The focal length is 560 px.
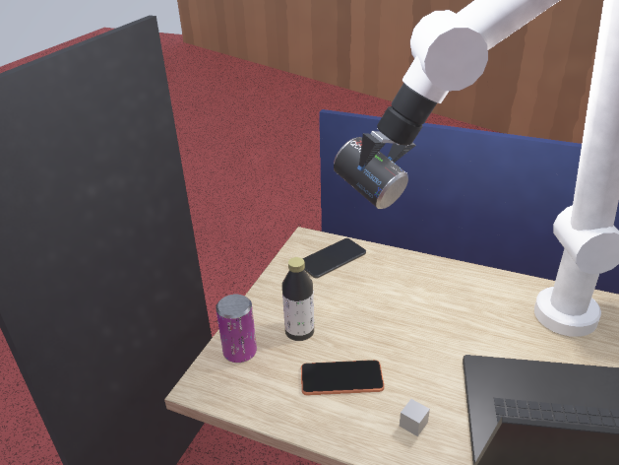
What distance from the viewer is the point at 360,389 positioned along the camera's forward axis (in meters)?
1.003

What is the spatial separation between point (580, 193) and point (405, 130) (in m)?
0.351

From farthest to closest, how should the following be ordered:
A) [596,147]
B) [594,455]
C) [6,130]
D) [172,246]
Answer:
[172,246] → [6,130] → [596,147] → [594,455]

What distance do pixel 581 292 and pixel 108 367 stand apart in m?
1.089

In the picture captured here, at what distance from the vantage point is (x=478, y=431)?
3.022 ft

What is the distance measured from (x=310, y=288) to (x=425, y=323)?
0.264 meters

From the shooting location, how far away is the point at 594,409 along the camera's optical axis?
949 millimetres

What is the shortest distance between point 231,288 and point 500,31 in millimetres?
1941

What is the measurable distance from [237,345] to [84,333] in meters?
0.454

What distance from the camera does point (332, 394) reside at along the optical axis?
1006mm

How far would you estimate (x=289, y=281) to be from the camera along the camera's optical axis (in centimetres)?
105.1

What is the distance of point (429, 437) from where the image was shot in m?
0.927

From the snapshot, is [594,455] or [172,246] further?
[172,246]

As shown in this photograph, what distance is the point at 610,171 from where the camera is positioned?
92.5 centimetres

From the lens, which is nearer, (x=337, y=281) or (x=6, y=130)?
(x=6, y=130)

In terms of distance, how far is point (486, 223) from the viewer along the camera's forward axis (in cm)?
144.8

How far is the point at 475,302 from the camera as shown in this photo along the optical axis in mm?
1196

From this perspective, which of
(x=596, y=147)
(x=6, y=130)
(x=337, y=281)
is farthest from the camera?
(x=337, y=281)

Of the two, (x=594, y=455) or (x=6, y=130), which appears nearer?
(x=594, y=455)

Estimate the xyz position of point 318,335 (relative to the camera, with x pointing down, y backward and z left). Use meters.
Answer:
(0.207, -1.129, -0.018)

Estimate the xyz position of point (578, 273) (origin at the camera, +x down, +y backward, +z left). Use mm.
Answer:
(76, -1051, -502)

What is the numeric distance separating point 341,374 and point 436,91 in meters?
0.526

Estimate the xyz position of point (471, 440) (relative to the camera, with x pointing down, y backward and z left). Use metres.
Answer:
(0.336, -0.908, -0.262)
